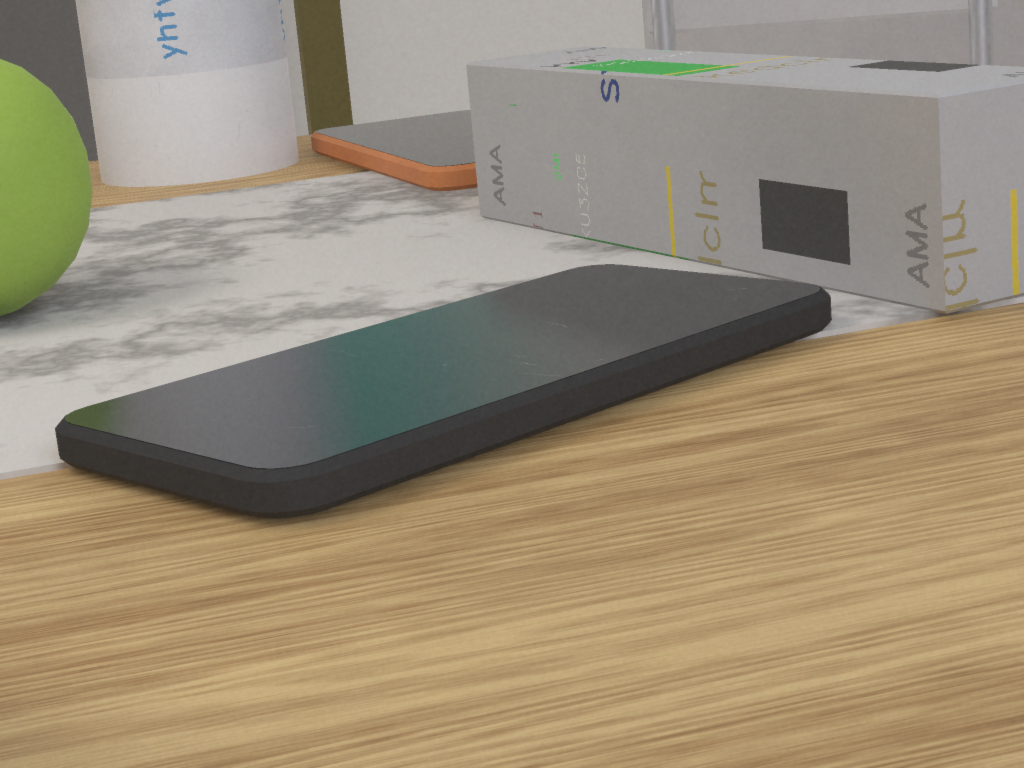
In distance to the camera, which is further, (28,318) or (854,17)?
(854,17)

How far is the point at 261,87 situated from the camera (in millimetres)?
718

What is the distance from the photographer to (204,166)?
711 millimetres

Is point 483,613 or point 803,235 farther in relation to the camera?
point 803,235

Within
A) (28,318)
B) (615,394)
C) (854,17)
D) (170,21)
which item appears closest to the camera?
(615,394)

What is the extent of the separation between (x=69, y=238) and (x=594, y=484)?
20.8cm

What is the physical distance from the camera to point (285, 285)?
49.8 cm

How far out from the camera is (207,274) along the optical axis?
523 mm

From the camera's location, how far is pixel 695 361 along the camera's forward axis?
0.368 meters

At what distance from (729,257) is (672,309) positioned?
77mm

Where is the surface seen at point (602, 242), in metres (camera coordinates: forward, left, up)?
(0.516, -0.024, 0.038)

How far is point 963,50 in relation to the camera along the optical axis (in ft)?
16.146

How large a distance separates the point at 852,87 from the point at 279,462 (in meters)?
0.170

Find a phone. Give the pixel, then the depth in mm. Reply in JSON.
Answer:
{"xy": [432, 386], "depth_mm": 349}

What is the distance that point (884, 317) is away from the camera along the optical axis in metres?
0.405

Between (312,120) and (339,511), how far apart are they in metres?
3.252

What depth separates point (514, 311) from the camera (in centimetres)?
40.4

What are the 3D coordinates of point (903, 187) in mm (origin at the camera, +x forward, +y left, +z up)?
(405, -82, 41)
